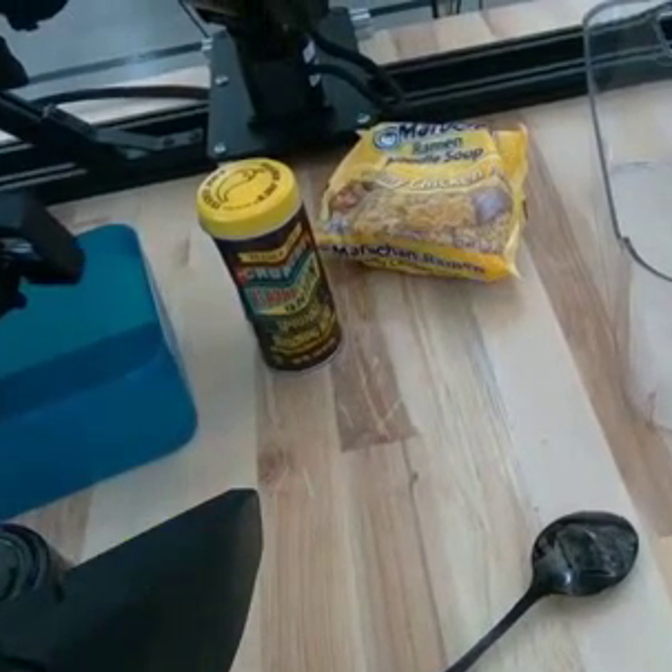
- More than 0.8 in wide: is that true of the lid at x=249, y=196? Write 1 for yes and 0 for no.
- 1
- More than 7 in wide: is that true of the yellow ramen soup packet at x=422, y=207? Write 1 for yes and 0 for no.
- 0
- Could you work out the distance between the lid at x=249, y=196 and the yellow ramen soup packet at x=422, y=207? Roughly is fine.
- Close to 5 in.
